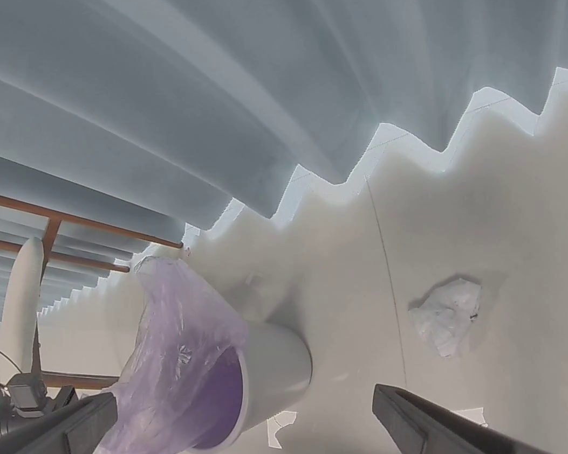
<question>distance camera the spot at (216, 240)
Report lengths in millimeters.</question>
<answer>763 mm.</answer>
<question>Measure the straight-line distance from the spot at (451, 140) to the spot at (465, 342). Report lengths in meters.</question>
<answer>0.363 m.</answer>
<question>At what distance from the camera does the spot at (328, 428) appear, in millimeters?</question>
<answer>450 mm.</answer>
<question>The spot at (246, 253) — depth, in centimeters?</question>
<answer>68.8 cm.</answer>
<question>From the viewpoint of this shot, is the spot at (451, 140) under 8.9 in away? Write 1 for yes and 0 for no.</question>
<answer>0</answer>
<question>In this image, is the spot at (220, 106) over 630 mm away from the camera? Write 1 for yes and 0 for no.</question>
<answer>0</answer>
